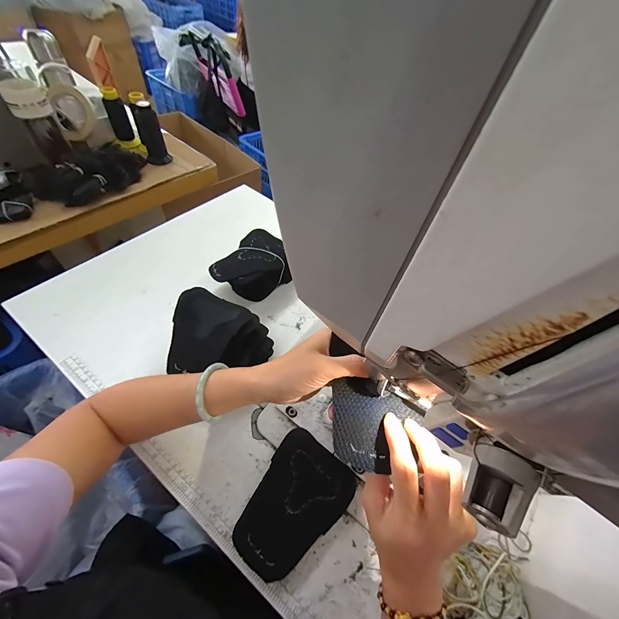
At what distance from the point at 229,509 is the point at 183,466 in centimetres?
7.8

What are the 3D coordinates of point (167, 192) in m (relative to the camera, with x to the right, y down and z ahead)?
(-0.345, -0.285, 0.695)

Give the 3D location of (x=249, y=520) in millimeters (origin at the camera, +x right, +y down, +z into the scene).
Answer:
(-68, 239, 324)

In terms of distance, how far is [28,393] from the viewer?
1.858 ft

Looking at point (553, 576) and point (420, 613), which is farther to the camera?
point (553, 576)

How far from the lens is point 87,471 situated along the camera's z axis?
286mm

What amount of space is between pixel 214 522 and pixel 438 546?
25.7cm

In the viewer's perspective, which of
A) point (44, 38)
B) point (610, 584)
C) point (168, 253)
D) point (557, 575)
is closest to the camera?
point (610, 584)

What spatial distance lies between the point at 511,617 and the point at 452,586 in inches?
2.45

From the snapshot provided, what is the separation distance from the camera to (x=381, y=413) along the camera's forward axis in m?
0.241

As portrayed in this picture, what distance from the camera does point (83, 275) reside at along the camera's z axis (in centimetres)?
51.1

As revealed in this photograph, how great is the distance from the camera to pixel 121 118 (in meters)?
0.702

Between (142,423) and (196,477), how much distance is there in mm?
105

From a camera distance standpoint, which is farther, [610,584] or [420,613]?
[610,584]

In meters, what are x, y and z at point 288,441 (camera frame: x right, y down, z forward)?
(-0.027, 0.171, 0.373)

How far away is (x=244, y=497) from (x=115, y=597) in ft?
0.496

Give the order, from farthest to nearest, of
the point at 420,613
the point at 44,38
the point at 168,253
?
1. the point at 44,38
2. the point at 168,253
3. the point at 420,613

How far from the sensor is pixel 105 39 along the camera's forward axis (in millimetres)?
1925

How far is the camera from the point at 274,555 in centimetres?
30.7

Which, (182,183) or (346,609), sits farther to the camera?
(182,183)

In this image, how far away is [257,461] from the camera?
375 mm

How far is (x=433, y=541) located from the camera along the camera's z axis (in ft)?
0.637

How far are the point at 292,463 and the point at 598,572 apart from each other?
303 mm
